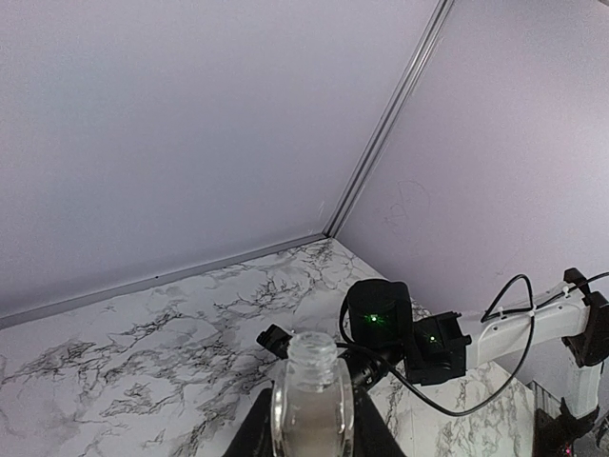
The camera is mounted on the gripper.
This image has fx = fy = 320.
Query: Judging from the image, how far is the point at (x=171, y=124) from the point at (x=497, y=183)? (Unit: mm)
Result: 694
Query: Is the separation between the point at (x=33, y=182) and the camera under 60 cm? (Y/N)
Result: Y.
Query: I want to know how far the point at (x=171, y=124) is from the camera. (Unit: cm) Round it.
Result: 38
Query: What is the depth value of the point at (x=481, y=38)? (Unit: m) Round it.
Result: 0.62
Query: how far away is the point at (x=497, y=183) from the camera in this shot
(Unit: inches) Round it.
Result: 27
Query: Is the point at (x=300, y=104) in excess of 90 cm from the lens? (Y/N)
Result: N.
